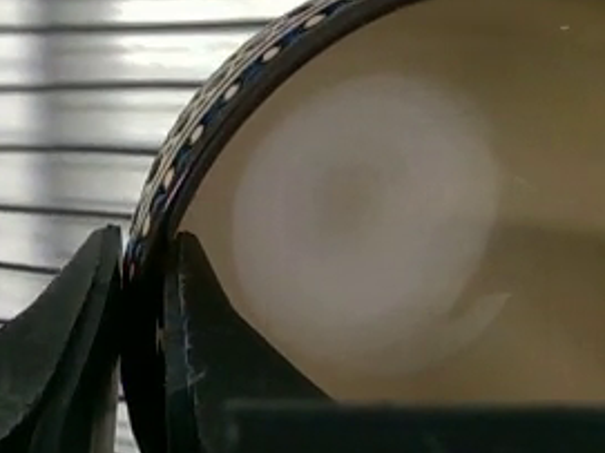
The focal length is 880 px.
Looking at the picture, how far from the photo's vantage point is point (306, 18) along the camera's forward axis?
0.442ft

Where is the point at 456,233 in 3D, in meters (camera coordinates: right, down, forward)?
(0.030, 0.001, 0.179)

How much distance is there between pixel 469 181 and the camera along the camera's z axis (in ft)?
0.577

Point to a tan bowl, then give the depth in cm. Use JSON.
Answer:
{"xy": [492, 195], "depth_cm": 17.7}

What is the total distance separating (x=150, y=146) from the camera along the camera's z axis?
0.827 ft

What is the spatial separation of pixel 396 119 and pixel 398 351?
0.046m

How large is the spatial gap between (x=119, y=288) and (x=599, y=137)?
0.096m

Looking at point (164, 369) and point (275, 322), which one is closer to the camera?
point (164, 369)

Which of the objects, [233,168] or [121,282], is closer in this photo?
[121,282]

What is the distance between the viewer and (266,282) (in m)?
0.169

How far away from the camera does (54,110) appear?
0.262 m

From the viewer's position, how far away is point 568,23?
154 mm

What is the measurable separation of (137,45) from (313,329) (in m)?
0.114

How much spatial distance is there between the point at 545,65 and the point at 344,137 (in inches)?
1.48

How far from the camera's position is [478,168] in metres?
0.175

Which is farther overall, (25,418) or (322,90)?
(322,90)

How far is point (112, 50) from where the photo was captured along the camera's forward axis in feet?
0.822

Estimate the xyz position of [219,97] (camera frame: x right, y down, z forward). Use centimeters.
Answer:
(-1.3, -2.0, 13.5)
